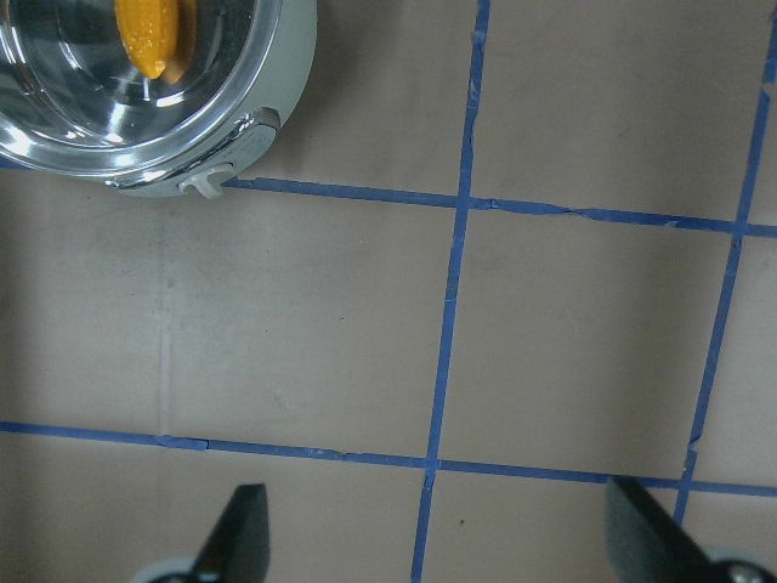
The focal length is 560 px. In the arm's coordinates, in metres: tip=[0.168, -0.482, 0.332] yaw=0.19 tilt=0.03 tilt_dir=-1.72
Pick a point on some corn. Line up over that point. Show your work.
Corn: pixel (147, 23)
Going straight down, the gripper lands at: (410, 310)
Error right in the picture ≈ -0.176 m
Error up in the picture ≈ 0.212 m
Picture right, in the arm's axes = (cos(yaw), sin(yaw)) = (cos(0.19), sin(0.19)) = (0.982, 0.189)
Picture up, in the arm's axes = (-sin(yaw), cos(yaw)) = (-0.189, 0.982)
Move = error right * picture right + error up * picture up = -0.176 * (0.982, 0.189) + 0.212 * (-0.189, 0.982) = (-0.213, 0.175) m
Target = tip + move = (0.168, -0.482) + (-0.213, 0.175) = (-0.045, -0.307) m
Length of the move = sqrt((-0.213)^2 + 0.175^2) = 0.276 m
Lined up already (within 0.02 m)? 0.276 >= 0.02, so no
